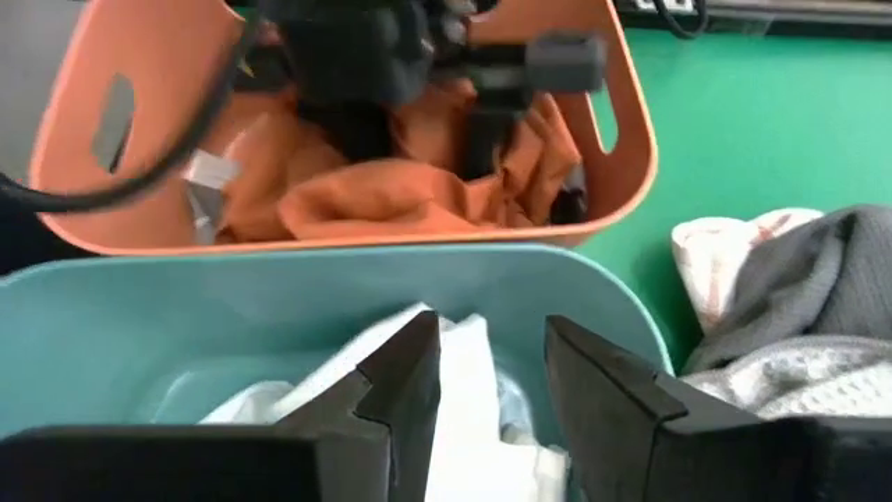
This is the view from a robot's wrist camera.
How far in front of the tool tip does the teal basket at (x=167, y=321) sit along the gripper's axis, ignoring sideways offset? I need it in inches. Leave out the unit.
4.1
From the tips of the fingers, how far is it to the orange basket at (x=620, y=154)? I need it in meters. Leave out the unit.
0.154
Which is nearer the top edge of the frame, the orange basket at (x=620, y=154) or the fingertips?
the orange basket at (x=620, y=154)
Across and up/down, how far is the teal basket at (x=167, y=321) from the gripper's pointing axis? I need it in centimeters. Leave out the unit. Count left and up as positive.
[15.5, -5.6]
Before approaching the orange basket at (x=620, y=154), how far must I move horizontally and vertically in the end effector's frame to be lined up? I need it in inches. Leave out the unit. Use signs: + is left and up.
[-2.9, 0.9]
